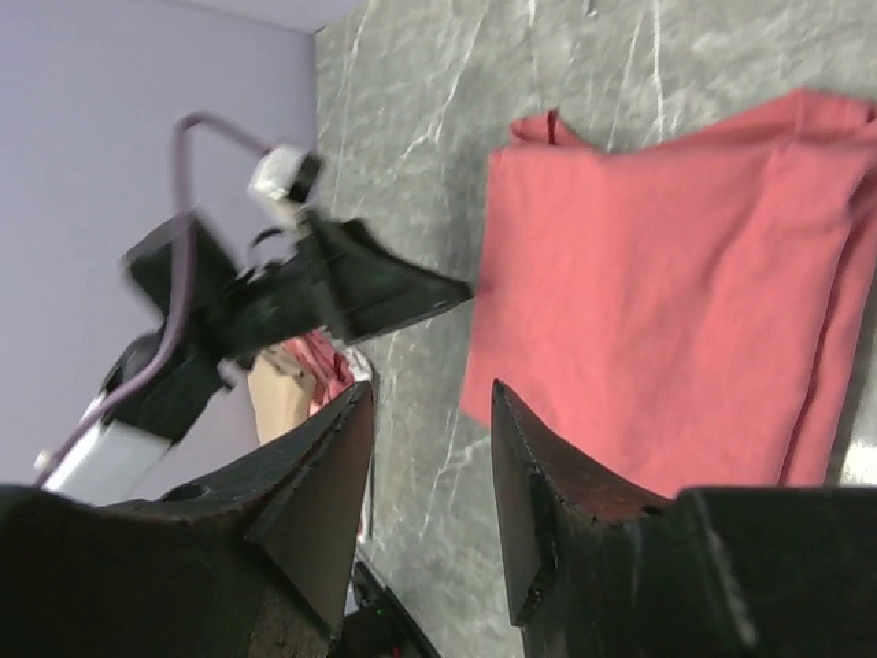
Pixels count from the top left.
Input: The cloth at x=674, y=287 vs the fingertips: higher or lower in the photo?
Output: higher
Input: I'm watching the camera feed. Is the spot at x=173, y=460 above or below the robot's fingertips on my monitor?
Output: below
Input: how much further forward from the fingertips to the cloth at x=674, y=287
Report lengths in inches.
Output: 4.7
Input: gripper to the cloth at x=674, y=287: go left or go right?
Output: right
